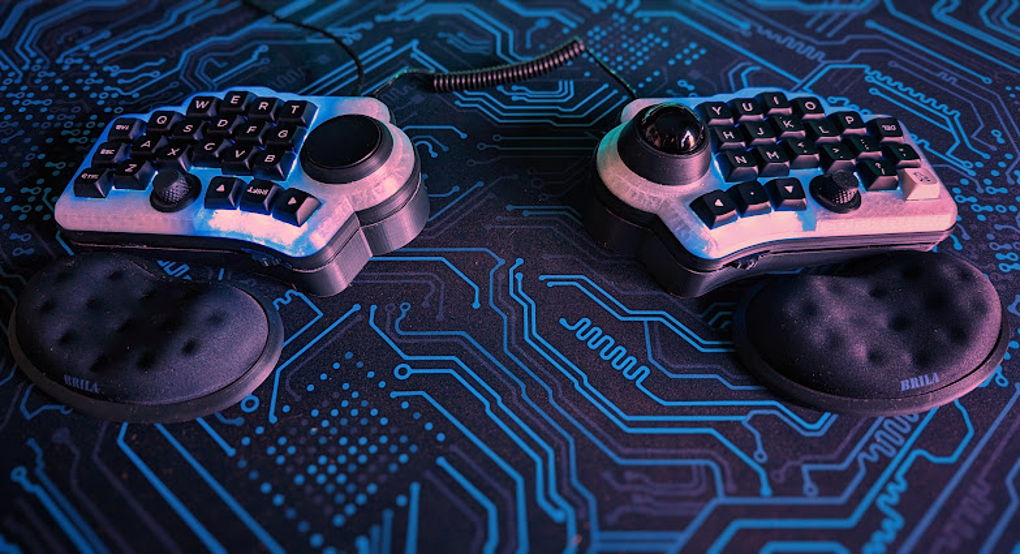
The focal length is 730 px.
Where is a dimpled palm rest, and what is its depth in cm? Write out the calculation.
Position in the image: (141, 340)
Edges: (11, 325), (276, 356)
Apparent span = sqrt((276 - 11)^2 + (356 - 325)^2) = 267 px
Physical span ≈ 12.0 cm
Depth = focal length * physical span / apparent span = 730 * 12.0 / 267 = 32.8 cm
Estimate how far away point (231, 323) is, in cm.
33.2
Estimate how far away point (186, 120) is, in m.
0.38
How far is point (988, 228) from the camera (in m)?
0.39
